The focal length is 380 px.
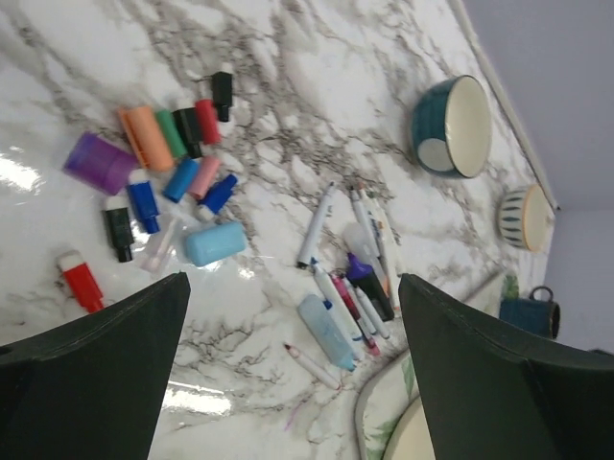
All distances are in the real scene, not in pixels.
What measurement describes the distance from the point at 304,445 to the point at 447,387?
11.97 inches

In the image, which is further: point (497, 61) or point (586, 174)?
point (586, 174)

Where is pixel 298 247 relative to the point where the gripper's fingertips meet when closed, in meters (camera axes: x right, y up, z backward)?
(-0.003, 0.007, -0.188)

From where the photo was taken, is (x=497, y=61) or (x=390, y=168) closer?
(x=390, y=168)

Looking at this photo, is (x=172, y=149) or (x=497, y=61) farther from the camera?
(x=497, y=61)

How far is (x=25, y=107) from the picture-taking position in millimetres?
200

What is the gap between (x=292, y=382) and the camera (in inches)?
13.39

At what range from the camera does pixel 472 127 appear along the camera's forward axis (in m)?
0.442

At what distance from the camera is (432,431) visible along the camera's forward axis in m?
0.113

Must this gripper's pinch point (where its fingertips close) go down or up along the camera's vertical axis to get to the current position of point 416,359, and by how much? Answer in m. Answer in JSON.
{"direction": "down", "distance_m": 0.024}

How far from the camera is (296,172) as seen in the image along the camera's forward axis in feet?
1.086

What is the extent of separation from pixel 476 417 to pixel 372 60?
0.384 m

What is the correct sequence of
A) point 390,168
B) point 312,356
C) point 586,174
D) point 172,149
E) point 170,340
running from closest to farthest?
point 170,340
point 172,149
point 312,356
point 390,168
point 586,174

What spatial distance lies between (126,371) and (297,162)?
25.5cm

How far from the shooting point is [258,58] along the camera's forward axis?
0.980 ft

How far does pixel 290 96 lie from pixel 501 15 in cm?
41.1

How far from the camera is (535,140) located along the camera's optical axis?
73.4 centimetres

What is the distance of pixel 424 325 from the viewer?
0.388ft

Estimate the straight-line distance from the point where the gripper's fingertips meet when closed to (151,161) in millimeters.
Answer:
138

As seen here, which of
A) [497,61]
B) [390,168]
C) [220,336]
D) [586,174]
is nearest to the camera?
[220,336]

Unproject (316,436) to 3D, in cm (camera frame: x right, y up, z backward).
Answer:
(0.6, -19.7, -36.4)

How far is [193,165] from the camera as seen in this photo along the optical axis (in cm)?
25.5

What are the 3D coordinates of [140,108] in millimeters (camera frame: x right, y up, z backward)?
(-100, 74, -220)

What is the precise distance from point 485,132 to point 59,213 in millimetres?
444

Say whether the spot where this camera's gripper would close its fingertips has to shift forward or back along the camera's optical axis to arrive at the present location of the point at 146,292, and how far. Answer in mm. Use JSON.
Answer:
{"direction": "back", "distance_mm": 30}

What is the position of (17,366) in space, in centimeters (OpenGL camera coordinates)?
(-5.0, -2.2, -6.3)

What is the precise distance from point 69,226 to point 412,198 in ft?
1.176
